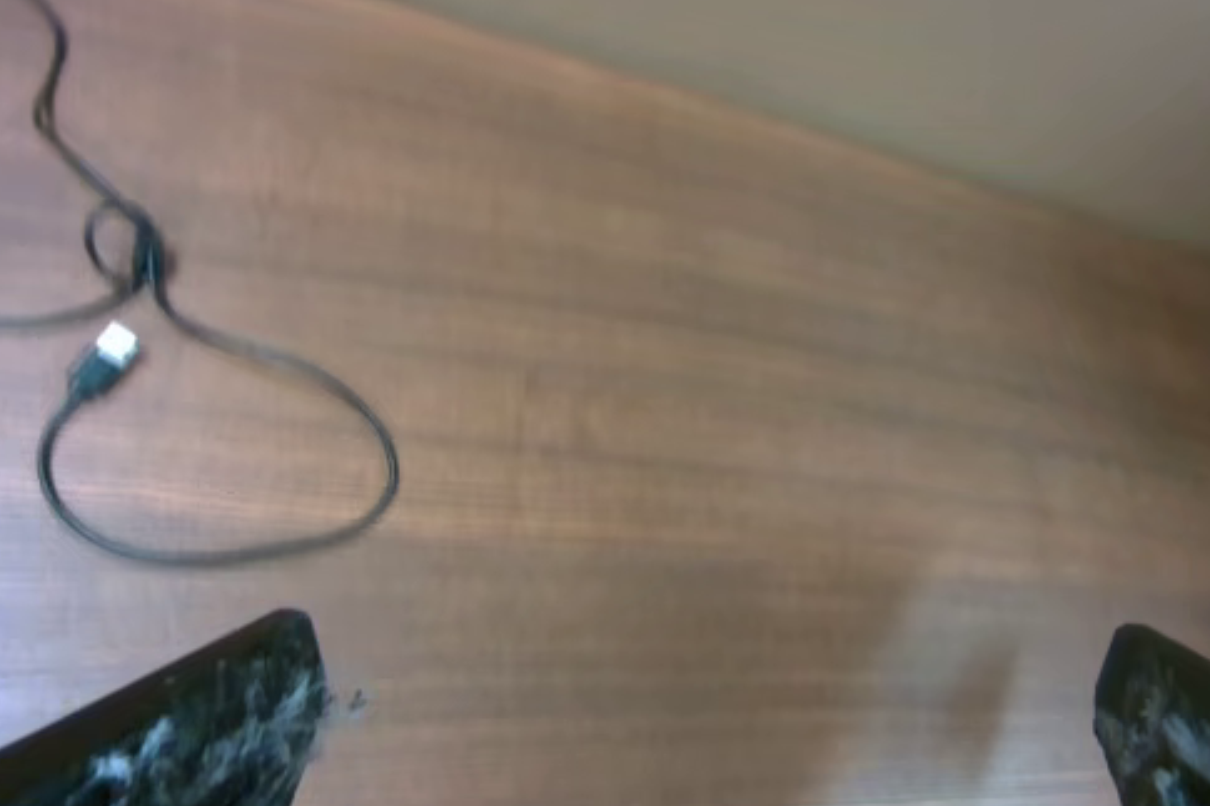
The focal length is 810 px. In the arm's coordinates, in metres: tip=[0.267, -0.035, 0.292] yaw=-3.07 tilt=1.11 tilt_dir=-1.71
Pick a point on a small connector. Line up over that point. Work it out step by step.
Small connector: at (106, 360)
Where the gripper would land: below the image
Error right in the image ≈ -0.177 m
Error up in the image ≈ 0.181 m
Image right, in the arm's axes = (cos(yaw), sin(yaw)) = (cos(-3.07), sin(-3.07)) = (-0.997, -0.072)
Image up, in the arm's axes = (-sin(yaw), cos(yaw)) = (0.072, -0.997)
Move = error right × image right + error up × image up = -0.177 × (-0.997, -0.072) + 0.181 × (0.072, -0.997) = (0.190, -0.168) m
New position = tip + move = (0.267, -0.035) + (0.190, -0.168) = (0.457, -0.203) m
Length of the move = √(0.190² + (-0.168)²) = 0.254 m
Lined up to begin with (within 0.02 m)? 0.254 ≥ 0.02, so no
